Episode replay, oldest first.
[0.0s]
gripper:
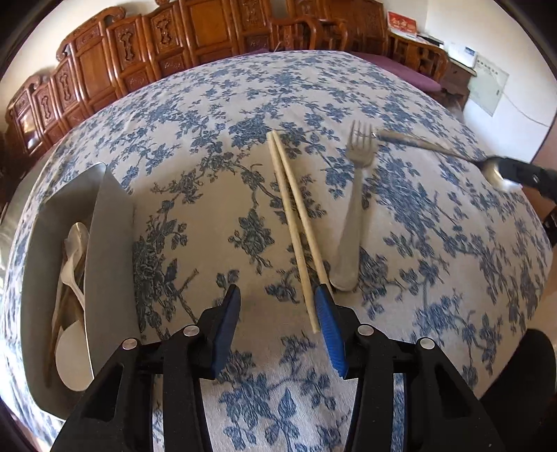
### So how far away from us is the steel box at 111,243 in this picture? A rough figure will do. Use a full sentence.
The camera sees the steel box at 111,243 at a depth of 12 centimeters.

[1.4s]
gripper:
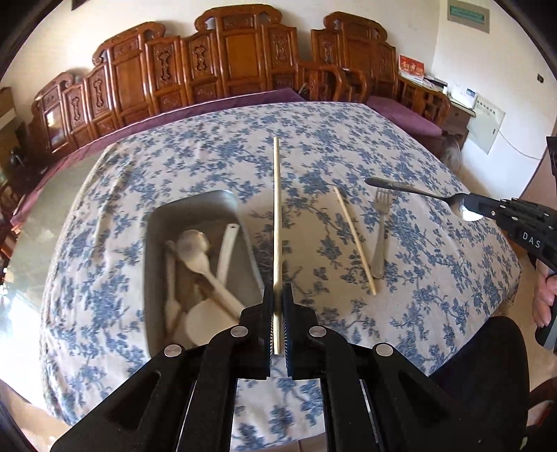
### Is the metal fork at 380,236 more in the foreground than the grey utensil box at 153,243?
No

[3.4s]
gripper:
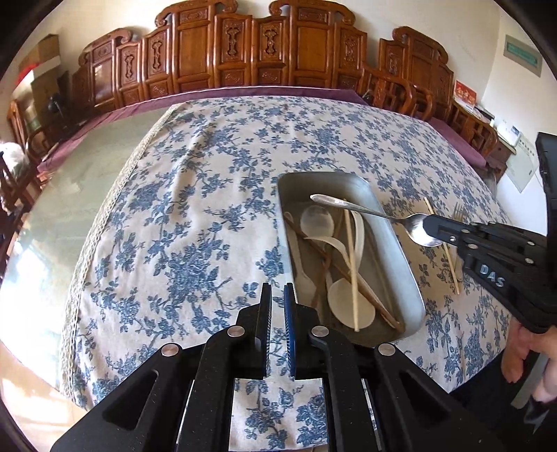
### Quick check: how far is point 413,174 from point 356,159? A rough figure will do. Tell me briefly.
Straight-line distance, point 413,174 to point 356,159: 14 centimeters.

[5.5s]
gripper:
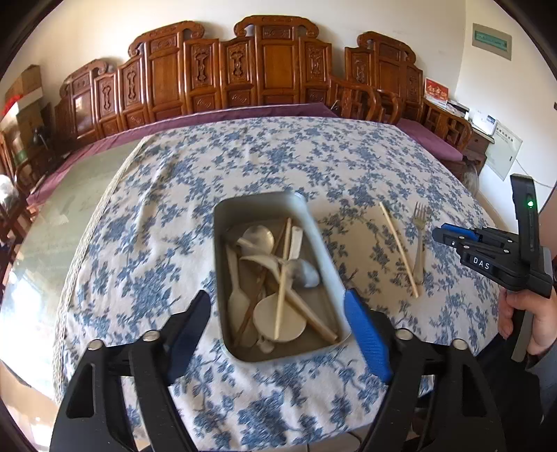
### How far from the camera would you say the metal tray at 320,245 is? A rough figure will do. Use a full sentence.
The distance between the lens and the metal tray at 320,245 is 24 centimeters.

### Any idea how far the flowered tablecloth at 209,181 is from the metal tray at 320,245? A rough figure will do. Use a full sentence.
The actual distance between the flowered tablecloth at 209,181 and the metal tray at 320,245 is close to 27 centimeters.

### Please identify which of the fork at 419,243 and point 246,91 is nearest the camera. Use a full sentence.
When the fork at 419,243 and point 246,91 are compared by distance to the camera, the closer is the fork at 419,243.

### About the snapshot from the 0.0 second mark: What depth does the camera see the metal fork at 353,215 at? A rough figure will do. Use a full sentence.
The camera is separated from the metal fork at 353,215 by 16 centimeters.

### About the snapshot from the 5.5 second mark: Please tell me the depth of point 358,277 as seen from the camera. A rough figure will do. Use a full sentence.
Seen from the camera, point 358,277 lies at a depth of 26 centimeters.

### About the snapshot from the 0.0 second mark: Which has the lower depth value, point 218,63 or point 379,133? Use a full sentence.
The nearer to the camera, of point 218,63 and point 379,133, is point 379,133.

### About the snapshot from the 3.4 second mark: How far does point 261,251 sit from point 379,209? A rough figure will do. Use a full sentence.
Point 261,251 lies at a distance from point 379,209 of about 15 centimeters.

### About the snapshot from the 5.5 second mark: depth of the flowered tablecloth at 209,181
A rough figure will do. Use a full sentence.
The flowered tablecloth at 209,181 is at a depth of 40 centimeters.

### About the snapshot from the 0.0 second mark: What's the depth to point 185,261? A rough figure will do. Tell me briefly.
Point 185,261 sits 14 centimeters from the camera.

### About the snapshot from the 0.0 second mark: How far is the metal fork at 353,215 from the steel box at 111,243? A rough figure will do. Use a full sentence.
The metal fork at 353,215 and the steel box at 111,243 sit about 18 centimeters from each other.

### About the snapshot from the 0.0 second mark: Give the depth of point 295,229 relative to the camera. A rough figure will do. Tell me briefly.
The z-distance from the camera to point 295,229 is 15 centimeters.

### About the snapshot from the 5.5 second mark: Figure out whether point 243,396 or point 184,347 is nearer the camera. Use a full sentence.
In the comparison between point 184,347 and point 243,396, the closer to the camera is point 184,347.

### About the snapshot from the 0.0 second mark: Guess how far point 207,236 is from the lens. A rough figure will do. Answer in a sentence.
The distance from the camera to point 207,236 comes out to 15 centimeters.

